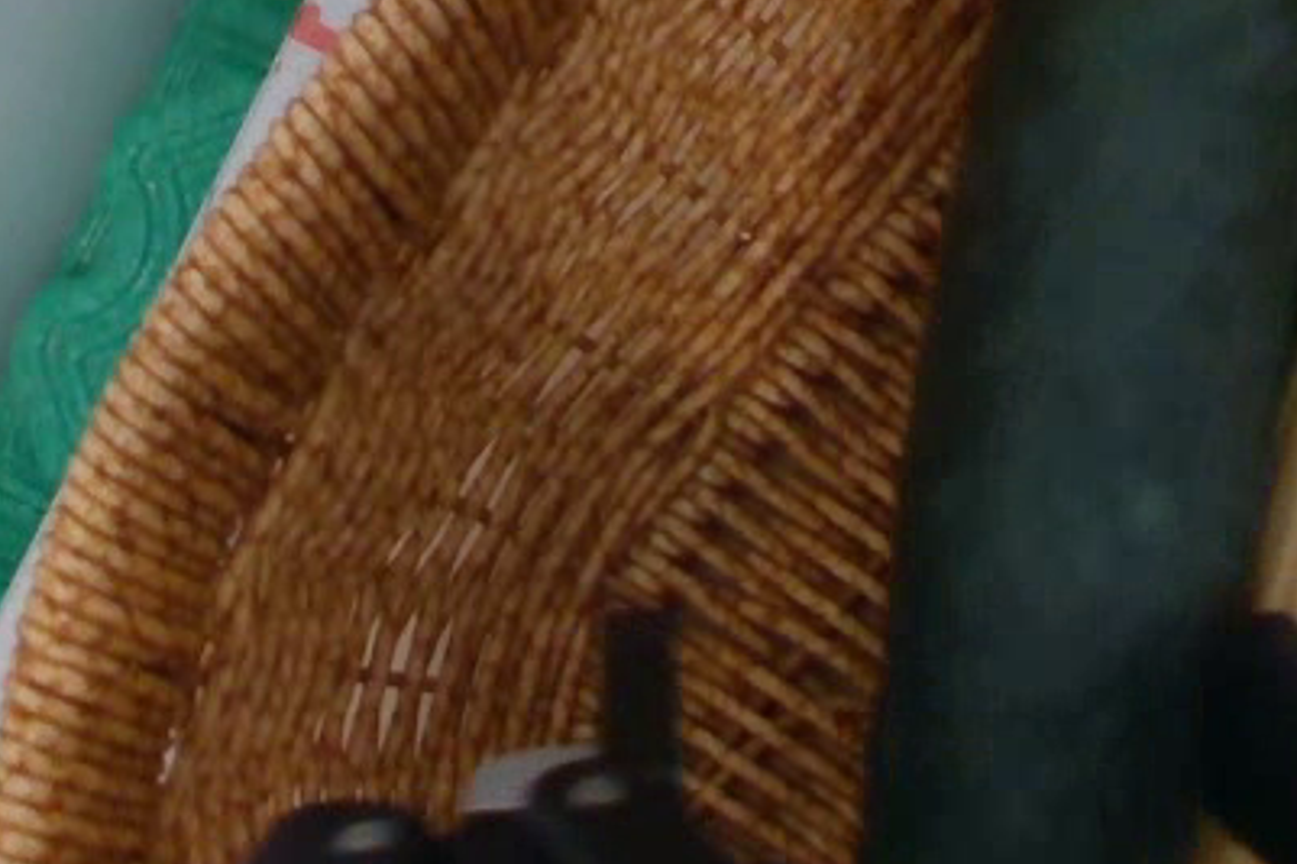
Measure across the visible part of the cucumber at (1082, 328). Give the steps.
Physical size ~ 3.7 cm
Opposite edges: (934, 297), (1289, 372)
Apparent size = sqrt((1289 - 934)**2 + (372 - 297)**2) = 363 px
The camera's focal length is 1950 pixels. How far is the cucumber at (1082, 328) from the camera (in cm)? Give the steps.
Distance from the camera = focal length * physical size / apparent size = 1950 * 3.7 / 363 = 19.9 cm
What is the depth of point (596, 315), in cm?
24.2
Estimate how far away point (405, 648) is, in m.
0.246
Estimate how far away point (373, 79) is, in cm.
19.2
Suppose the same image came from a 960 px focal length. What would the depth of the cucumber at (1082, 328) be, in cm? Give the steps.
Distance from the camera = focal length * physical size / apparent size = 960 * 3.7 / 363 = 9.8 cm
